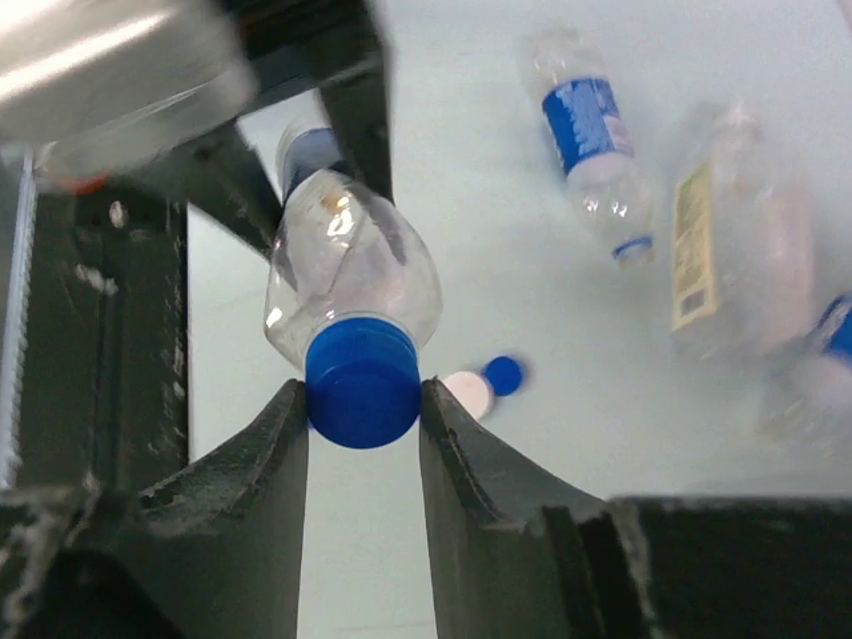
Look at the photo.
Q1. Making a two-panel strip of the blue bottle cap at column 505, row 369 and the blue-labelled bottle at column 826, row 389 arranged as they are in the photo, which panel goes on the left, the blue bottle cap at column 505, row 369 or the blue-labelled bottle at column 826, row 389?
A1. The blue bottle cap.

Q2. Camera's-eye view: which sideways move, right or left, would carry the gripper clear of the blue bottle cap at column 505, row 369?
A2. Left.

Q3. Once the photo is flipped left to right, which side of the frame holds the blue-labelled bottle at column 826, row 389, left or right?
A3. Left.

